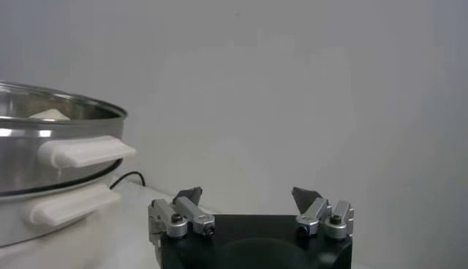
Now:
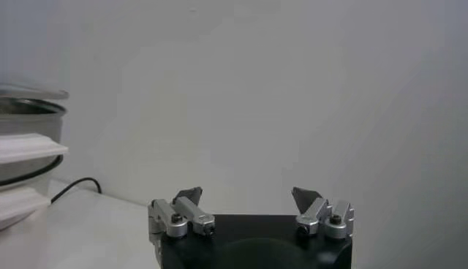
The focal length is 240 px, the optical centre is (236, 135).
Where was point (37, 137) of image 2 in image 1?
[110, 139]
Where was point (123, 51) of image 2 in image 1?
[168, 53]
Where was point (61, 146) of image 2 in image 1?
[129, 148]
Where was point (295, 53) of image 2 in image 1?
[340, 56]
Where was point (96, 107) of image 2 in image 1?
[143, 106]
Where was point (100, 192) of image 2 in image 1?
[144, 185]
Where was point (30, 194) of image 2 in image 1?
[102, 190]
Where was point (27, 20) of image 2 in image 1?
[84, 24]
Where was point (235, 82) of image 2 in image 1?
[277, 85]
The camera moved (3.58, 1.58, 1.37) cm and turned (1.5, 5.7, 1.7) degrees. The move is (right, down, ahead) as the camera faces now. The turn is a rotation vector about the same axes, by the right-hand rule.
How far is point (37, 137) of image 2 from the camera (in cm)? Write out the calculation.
Same point in image 1: (110, 139)
Lens distortion: small
Without the rotation = (110, 139) rotated by (-1.5, -5.7, -1.7) degrees = (78, 150)
Parallax in x = 78 - 37 = 41 px
Pixels from centre = 78 - 236 = -158 px
Depth = (focal length · move right - pixels from centre · move ahead) / parallax = (240 · 3.58 - (-158) · 1.37) / 41 = (859.2 - (-216.46)) / 41 = 1075.66 / 41 = 26.2 cm
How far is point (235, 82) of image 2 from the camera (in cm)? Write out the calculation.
Same point in image 1: (277, 85)
Lens distortion: small
Without the rotation = (277, 85) rotated by (-1.5, -5.7, -1.7) degrees = (251, 91)
Parallax in x = 251 - 235 = 16 px
Pixels from centre = 251 - 236 = 15 px
Depth = (focal length · move right - pixels from centre · move ahead) / parallax = (240 · 3.58 - 15 · 1.37) / 16 = (859.2 - 20.55) / 16 = 838.65 / 16 = 52.4 cm
